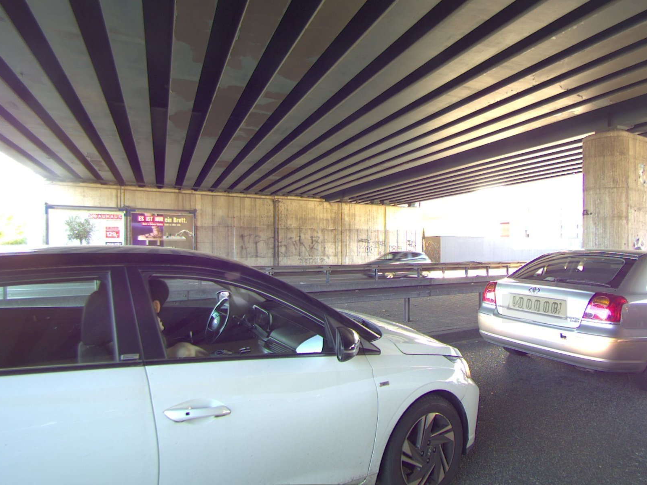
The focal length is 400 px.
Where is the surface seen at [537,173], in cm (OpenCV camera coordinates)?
(1176, -364, 2195)

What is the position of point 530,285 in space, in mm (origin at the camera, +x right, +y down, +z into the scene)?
(2317, 464, 4475)

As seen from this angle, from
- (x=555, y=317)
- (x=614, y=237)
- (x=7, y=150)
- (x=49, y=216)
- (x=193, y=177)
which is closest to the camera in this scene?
(x=555, y=317)

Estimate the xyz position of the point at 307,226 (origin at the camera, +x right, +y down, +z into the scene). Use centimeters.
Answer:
(-115, -112, 2895)

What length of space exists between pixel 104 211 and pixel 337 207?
15587 mm

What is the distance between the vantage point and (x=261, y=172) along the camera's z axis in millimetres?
23991

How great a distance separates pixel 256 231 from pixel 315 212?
4.83 meters

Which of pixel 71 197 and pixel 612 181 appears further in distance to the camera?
pixel 71 197

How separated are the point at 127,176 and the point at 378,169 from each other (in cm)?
1382

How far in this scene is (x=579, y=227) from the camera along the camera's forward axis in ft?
42.2

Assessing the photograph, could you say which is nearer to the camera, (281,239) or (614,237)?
(614,237)

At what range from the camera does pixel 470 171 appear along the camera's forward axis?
2127 centimetres

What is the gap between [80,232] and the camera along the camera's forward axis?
71.0 ft

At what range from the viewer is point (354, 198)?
107ft

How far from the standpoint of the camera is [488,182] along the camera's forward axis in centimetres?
2510

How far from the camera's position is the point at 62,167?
1950cm

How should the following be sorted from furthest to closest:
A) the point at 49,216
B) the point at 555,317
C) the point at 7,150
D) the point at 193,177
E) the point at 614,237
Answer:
the point at 193,177 → the point at 49,216 → the point at 7,150 → the point at 614,237 → the point at 555,317

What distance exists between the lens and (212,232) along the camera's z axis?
25.4m

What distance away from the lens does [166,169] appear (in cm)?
2039

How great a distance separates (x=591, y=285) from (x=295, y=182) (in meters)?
21.5

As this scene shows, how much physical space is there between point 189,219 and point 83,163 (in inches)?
248

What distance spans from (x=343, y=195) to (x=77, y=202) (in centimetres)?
1759

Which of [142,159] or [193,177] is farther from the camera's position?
[193,177]
